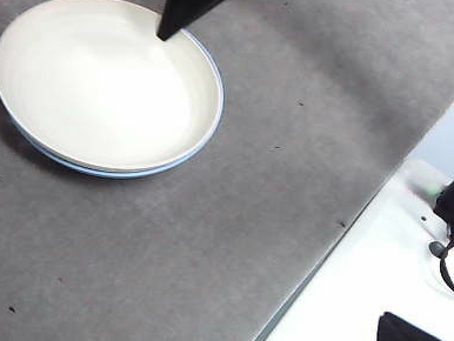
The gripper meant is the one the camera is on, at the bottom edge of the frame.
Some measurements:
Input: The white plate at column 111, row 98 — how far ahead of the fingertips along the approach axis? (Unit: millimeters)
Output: approx. 430 mm
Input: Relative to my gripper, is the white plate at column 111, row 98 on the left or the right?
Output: left
